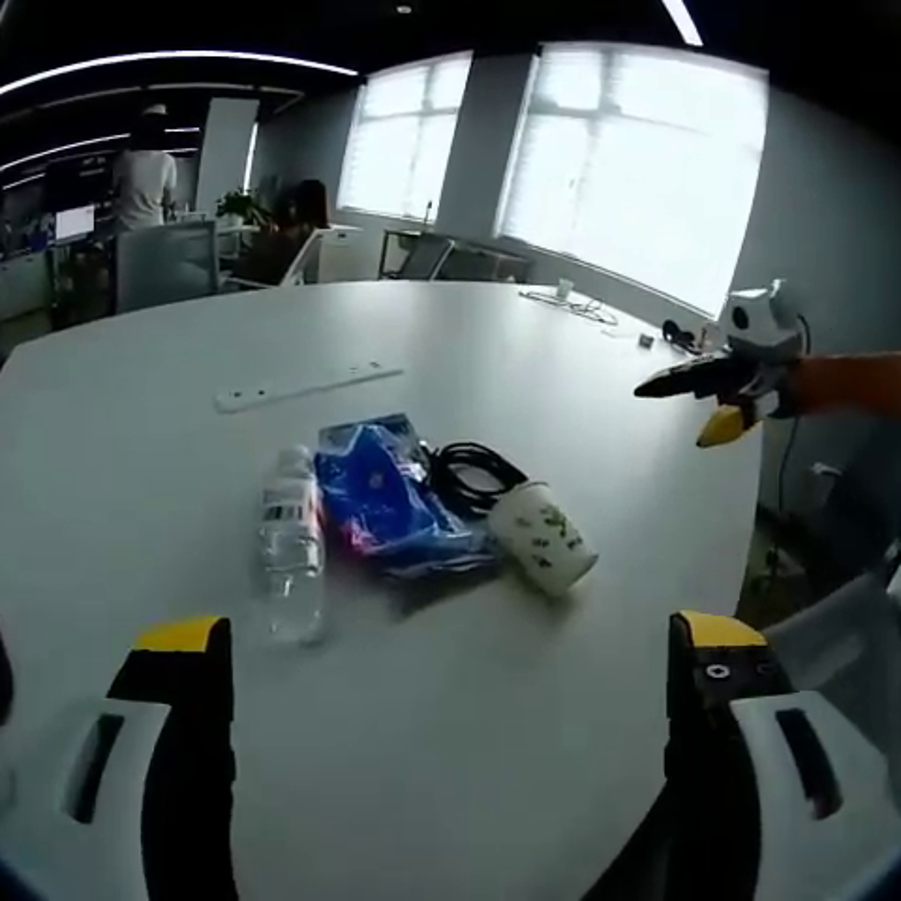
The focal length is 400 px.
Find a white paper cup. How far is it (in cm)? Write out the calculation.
Location: (528, 524)
Opposite edges: (517, 558), (566, 517)
Size in the image = sqrt((566 - 517)**2 + (558 - 517)**2) = 64 px
Real size ~ 5.1 cm
Depth = focal length * real size / size in the image = 400 * 5.1 / 64 = 31.9 cm
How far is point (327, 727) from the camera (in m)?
0.189
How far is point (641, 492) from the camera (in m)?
0.470
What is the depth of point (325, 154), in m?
3.847
